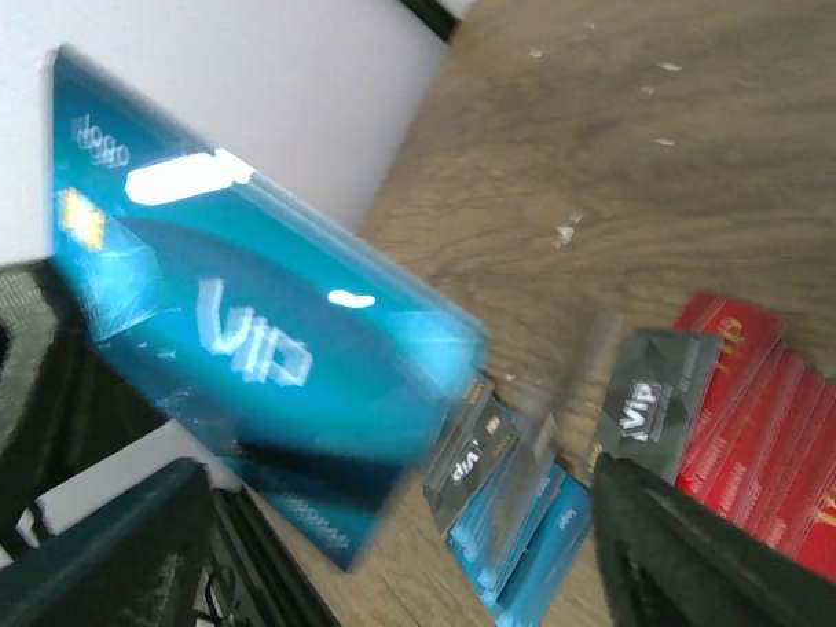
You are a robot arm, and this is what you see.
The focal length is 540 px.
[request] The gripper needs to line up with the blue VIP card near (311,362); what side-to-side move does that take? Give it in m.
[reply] My estimate is 0.013m left.
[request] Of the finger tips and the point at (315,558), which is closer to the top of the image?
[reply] The finger tips are nearer the top of the image than the point at (315,558).
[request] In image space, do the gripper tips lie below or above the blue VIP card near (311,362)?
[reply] The gripper tips appear below the blue VIP card near (311,362) in the picture.
